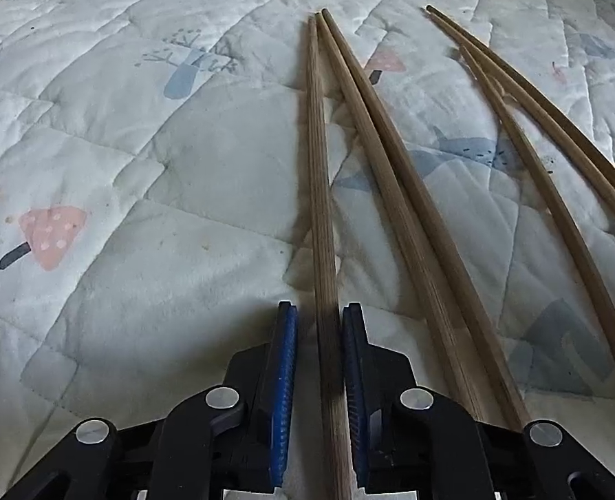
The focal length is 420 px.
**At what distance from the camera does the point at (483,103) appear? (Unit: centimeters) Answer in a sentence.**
The depth of the point at (483,103) is 19.3 cm.

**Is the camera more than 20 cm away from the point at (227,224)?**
No

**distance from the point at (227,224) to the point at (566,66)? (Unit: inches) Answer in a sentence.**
A string stretched from the point at (227,224) to the point at (566,66) would measure 9.9 in.

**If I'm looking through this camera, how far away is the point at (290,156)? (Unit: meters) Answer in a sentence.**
From the lens, the point at (290,156) is about 0.162 m away.

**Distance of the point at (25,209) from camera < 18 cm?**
Yes

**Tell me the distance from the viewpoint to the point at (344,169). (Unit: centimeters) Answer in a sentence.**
In this image, the depth of the point at (344,169) is roughly 16.1 cm.

